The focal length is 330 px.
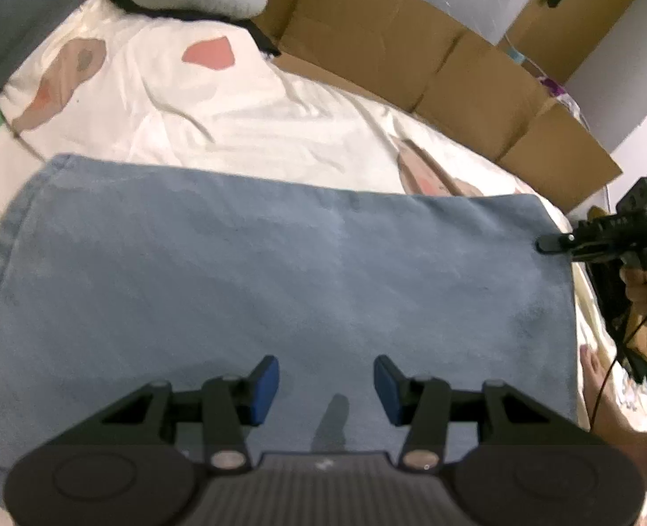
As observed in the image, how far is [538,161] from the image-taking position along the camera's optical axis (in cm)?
52.3

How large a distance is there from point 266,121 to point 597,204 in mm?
668

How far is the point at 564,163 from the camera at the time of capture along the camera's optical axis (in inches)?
19.77

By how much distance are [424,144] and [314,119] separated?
183mm

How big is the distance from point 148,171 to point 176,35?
218 millimetres

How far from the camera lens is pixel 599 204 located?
1.639 feet

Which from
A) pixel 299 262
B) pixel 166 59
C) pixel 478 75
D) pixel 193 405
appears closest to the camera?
pixel 193 405

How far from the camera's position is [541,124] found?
473mm

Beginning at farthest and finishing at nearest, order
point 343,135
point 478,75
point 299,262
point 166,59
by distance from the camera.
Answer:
point 478,75 → point 343,135 → point 166,59 → point 299,262

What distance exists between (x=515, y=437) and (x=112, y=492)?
85mm

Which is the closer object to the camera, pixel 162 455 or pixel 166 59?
pixel 162 455

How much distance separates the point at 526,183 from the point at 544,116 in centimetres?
15.2

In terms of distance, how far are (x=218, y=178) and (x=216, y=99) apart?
137 mm

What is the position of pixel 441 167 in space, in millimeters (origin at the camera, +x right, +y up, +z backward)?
(161, 132, -412)

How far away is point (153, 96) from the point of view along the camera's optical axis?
265 millimetres

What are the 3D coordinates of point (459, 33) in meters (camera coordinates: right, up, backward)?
(0.233, 0.403, -0.426)

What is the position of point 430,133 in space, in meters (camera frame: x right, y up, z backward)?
(0.174, 0.214, -0.485)

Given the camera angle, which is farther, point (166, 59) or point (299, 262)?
point (166, 59)

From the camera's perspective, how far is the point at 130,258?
0.170m

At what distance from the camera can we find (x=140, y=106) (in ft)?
0.844

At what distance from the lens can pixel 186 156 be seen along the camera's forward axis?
25.7 centimetres

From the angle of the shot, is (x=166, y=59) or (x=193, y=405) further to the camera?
(x=166, y=59)

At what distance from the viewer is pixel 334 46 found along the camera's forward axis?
1.682 feet
